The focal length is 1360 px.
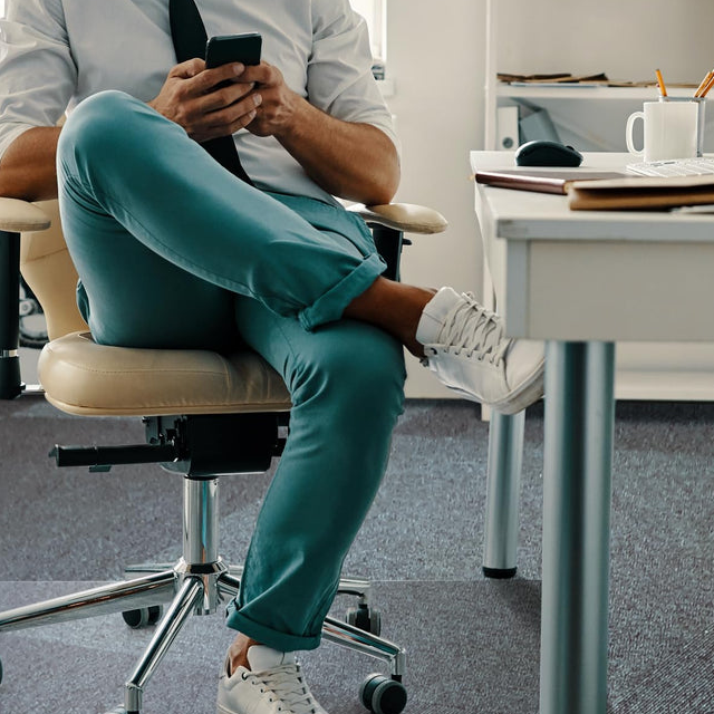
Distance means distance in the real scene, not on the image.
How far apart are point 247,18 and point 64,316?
49 centimetres

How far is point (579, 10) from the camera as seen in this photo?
3552 millimetres

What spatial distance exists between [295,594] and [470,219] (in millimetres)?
2205

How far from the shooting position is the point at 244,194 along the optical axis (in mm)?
1428

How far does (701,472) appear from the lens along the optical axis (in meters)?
2.90

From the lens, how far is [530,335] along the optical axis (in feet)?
2.81

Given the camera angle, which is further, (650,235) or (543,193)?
(543,193)

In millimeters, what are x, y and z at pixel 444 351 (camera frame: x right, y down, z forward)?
(89, -6, 1408)

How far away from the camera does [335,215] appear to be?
1.78 m

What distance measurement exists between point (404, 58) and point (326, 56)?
1.58 m

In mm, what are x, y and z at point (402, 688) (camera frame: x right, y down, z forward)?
(53, 400, 1677)

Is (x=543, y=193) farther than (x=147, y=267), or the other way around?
(x=147, y=267)

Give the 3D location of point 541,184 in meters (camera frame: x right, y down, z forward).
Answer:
(0.15, -0.14, 1.14)

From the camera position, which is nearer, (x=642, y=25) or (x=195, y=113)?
(x=195, y=113)

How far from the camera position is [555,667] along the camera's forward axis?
100 cm

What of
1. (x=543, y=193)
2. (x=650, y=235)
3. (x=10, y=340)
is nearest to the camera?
(x=650, y=235)

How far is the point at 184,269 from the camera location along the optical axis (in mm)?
1482

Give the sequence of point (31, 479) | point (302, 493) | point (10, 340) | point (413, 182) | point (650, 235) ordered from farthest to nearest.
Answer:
point (413, 182) > point (31, 479) > point (10, 340) > point (302, 493) > point (650, 235)

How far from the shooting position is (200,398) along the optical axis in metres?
1.52

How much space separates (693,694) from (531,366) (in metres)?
0.67

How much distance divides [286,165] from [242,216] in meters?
0.46

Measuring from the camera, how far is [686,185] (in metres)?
0.90

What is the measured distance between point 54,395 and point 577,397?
0.79 m
